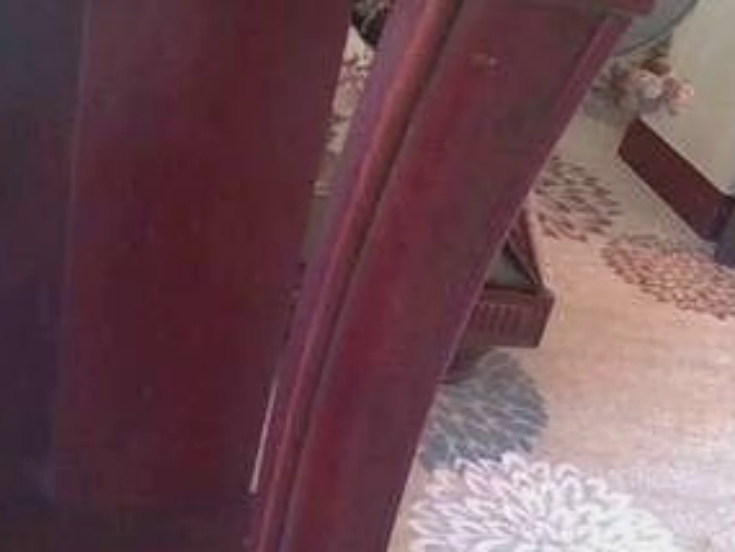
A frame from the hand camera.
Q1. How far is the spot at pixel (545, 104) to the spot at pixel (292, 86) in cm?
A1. 42.6

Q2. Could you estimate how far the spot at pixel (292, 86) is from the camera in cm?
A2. 75.0

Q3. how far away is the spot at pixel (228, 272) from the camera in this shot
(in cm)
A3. 81.3

